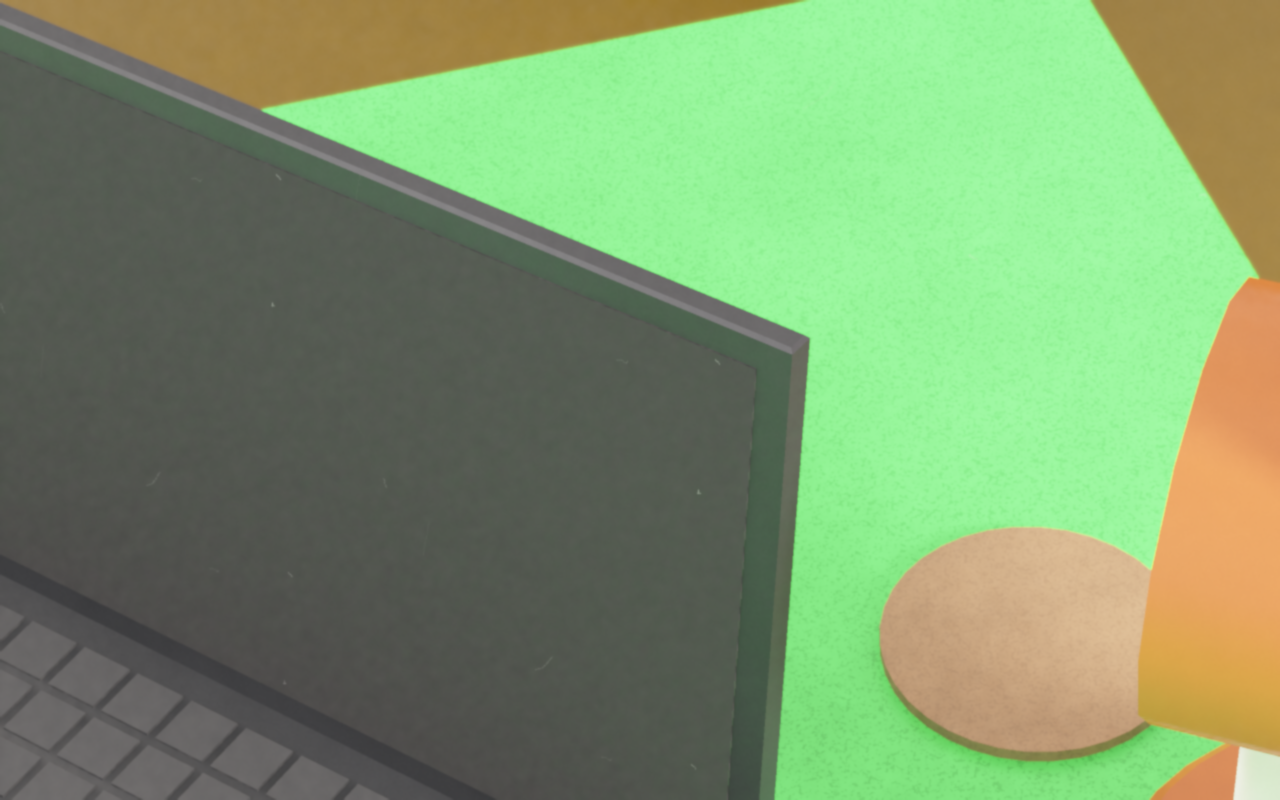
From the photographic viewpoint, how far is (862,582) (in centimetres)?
107.5

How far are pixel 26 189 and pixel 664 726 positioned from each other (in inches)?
8.55

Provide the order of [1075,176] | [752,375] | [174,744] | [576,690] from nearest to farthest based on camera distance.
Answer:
[752,375]
[576,690]
[174,744]
[1075,176]

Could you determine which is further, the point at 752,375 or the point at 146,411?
the point at 146,411

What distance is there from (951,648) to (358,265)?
229mm

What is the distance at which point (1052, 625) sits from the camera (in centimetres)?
105.5

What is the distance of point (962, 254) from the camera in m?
1.177

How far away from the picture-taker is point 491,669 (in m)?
0.967

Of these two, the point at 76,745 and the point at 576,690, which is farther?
the point at 76,745

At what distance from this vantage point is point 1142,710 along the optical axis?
33.36 inches

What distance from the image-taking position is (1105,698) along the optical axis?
1.035m

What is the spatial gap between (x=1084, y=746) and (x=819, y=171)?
25.8 cm

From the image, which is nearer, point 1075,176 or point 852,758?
point 852,758

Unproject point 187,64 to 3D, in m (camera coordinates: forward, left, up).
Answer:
(2.652, 0.319, 0.237)

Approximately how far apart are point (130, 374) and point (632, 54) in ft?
1.035

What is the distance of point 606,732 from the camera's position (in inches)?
37.57

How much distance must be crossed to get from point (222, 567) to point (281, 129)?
14.9 centimetres

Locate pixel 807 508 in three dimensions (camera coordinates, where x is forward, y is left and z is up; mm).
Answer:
(1098, -49, -32)

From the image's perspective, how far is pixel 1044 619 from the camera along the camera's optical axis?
105.7 centimetres

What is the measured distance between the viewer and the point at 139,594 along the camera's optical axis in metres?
1.038

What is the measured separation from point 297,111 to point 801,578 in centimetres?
27.0

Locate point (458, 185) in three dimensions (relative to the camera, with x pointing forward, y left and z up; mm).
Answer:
(1209, 58, 69)

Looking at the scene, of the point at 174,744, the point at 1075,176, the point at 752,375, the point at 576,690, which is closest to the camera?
the point at 752,375
